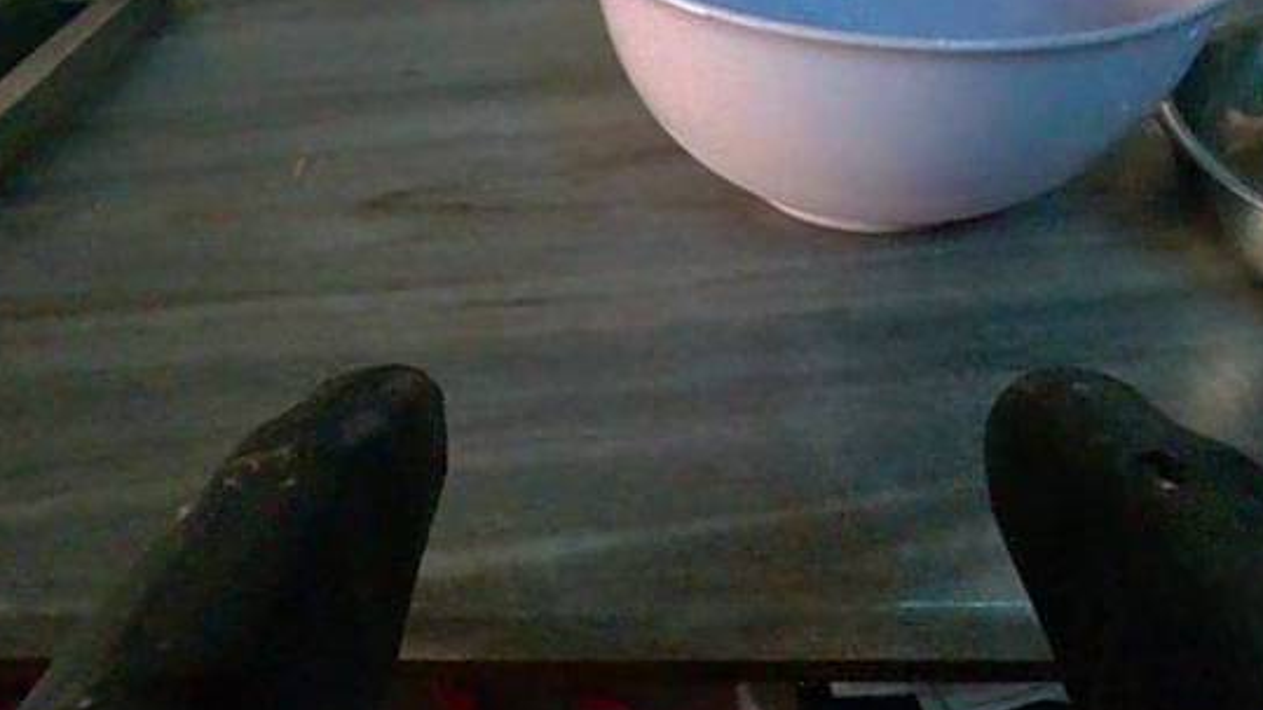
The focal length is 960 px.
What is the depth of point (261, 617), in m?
0.062
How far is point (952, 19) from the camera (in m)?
0.260
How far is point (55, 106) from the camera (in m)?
0.263
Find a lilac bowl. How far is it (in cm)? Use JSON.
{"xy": [865, 64], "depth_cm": 16.6}
